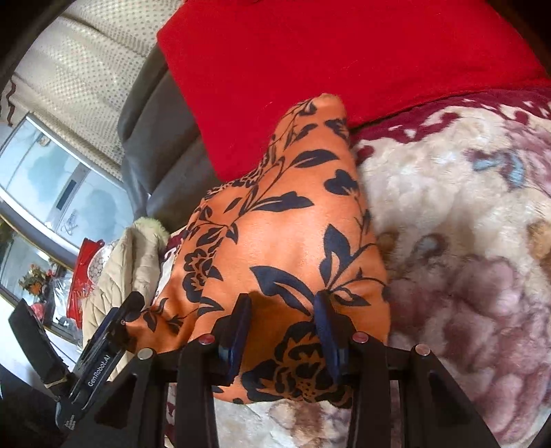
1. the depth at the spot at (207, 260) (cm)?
18.2
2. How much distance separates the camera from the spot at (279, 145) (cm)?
18.2
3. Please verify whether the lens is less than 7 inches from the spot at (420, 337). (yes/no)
yes
